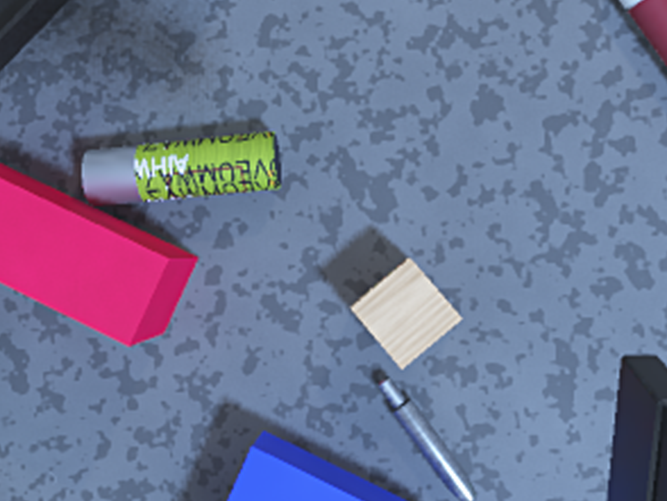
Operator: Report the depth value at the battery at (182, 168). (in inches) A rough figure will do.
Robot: 12 inches
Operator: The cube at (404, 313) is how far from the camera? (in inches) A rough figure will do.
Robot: 12 inches
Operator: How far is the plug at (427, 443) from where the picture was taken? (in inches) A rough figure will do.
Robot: 13 inches
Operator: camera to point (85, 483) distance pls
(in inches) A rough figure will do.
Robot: 13 inches
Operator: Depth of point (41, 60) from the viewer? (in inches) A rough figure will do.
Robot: 13 inches
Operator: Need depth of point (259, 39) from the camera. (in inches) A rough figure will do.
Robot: 13 inches
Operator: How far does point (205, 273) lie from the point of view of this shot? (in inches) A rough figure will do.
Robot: 13 inches
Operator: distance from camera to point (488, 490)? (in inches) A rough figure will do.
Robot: 13 inches
